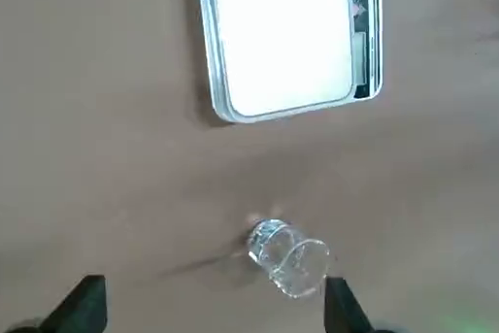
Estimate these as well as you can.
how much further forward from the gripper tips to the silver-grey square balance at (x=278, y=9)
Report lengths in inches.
The silver-grey square balance at (x=278, y=9) is 8.0 inches ahead.

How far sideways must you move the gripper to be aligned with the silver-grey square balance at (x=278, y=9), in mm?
Around 41 millimetres right.

